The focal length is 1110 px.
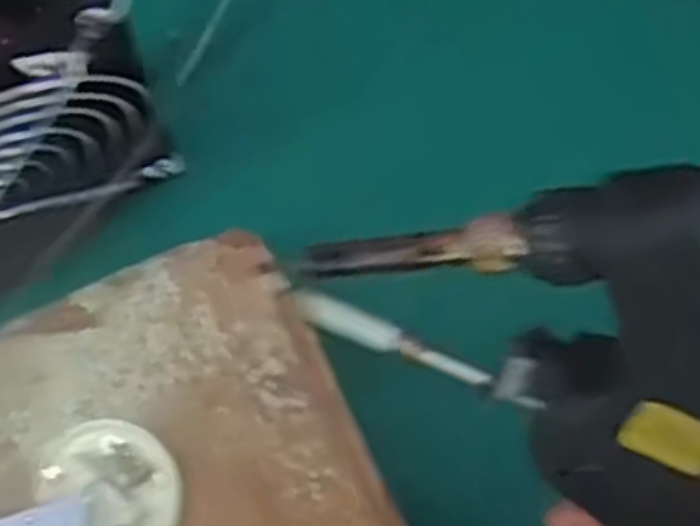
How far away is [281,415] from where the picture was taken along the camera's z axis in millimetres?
301

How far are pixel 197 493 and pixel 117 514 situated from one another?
25 mm

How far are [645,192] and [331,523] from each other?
12.6 cm

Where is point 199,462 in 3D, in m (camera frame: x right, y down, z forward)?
(-0.041, 0.054, 0.298)

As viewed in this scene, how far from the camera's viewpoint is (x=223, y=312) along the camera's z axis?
1.008 feet

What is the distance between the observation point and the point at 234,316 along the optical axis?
0.307 m

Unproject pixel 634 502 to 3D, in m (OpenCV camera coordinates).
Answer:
(0.063, 0.053, 0.249)

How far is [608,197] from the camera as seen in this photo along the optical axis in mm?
222

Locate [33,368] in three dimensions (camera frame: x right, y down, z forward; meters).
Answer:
(-0.088, 0.029, 0.303)

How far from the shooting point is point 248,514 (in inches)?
11.63

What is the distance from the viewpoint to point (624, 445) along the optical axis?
0.241m

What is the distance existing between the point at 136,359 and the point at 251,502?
0.050 m

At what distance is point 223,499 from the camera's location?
0.296 metres

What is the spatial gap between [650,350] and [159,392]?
5.31 inches

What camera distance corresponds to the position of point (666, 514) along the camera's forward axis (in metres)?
0.249

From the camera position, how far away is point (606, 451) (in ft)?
0.802
